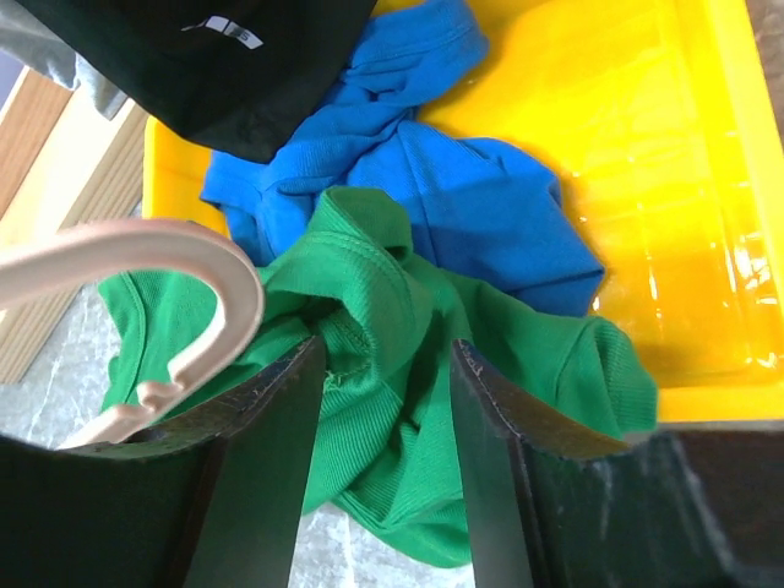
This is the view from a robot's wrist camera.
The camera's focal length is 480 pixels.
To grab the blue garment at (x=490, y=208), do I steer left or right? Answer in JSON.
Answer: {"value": "right"}
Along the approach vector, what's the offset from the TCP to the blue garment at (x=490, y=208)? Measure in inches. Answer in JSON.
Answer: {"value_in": 4.8}
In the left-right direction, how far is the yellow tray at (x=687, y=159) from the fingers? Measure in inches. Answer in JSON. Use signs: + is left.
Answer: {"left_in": -5.6}
